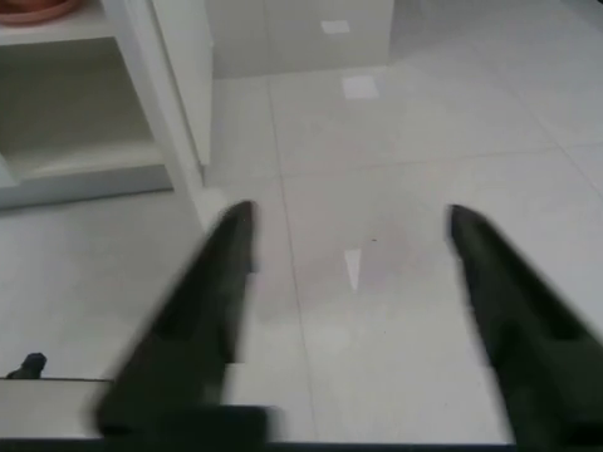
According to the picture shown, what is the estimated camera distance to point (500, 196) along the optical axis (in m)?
0.98

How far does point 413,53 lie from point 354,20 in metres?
0.26

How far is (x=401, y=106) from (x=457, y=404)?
0.87 metres

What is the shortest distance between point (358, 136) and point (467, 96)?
40.4 centimetres

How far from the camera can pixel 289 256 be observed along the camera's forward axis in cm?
89.4

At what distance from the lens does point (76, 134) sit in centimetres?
99.1

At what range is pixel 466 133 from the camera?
3.729 ft

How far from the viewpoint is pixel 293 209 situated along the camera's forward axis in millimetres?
983

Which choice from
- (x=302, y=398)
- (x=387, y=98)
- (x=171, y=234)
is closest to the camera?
(x=302, y=398)

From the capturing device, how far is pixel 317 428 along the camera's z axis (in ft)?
2.19

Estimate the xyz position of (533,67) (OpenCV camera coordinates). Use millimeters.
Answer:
(792, -545, 1350)

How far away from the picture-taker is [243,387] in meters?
0.72

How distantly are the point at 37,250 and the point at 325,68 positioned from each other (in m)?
1.01

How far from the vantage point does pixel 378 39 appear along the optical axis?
1.35 metres

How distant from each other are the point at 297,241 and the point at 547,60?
1158 millimetres

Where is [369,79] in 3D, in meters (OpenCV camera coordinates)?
(0.224, -0.480, 1.331)

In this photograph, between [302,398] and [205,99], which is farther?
[205,99]

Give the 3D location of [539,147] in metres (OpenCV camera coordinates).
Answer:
(0.656, -0.217, 1.090)

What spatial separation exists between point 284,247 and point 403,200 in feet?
1.04

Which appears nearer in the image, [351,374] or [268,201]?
[351,374]

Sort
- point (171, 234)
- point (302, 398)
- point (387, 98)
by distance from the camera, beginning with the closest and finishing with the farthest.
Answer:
point (302, 398)
point (171, 234)
point (387, 98)

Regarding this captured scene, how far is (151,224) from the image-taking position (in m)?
0.98
